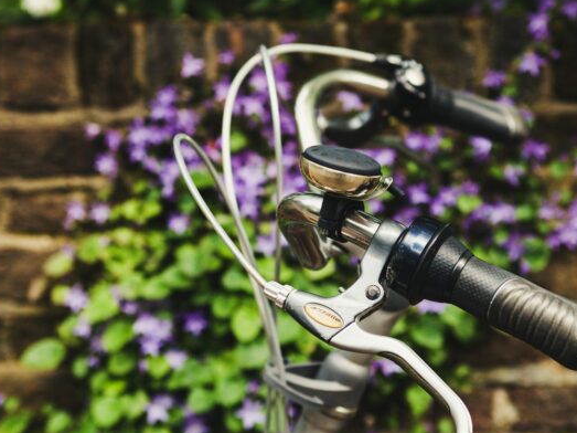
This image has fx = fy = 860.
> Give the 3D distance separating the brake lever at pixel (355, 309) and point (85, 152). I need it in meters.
around 0.483 m
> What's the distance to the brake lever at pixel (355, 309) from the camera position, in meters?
around 0.431 m
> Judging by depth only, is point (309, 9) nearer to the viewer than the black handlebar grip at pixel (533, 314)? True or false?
false
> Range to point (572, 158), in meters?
around 0.821 m
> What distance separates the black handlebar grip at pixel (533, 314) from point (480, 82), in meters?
around 0.426 m
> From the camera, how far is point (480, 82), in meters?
around 0.813 m
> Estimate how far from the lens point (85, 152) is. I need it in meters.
around 0.833 m
